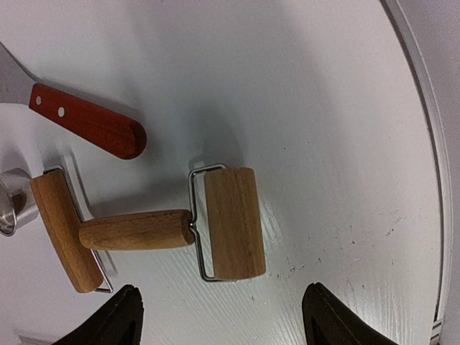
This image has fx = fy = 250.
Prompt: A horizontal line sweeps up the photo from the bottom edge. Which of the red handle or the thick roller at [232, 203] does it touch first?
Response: The thick roller.

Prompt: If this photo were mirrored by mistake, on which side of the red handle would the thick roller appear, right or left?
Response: Left.

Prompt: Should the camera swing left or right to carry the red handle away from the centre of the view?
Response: Right.

